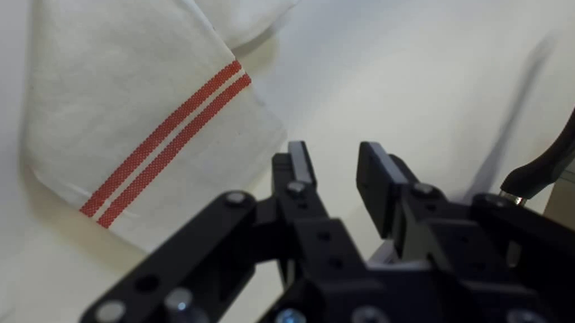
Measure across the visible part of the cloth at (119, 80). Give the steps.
Physical size ~ 14.5 cm
Opposite edges: (29, 74), (253, 91)
Size in pixels = sqrt((253 - 29)**2 + (91 - 74)**2) = 225 px
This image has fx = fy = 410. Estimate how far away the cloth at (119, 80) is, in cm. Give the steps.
Distance from the camera = focal length * physical size / size in pixels = 410 * 14.5 / 225 = 26.4 cm
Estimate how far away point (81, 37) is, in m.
0.250
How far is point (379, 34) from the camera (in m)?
0.354
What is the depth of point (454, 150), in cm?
44.2
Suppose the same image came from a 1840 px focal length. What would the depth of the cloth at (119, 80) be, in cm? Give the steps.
Distance from the camera = focal length * physical size / size in pixels = 1840 * 14.5 / 225 = 118.6 cm
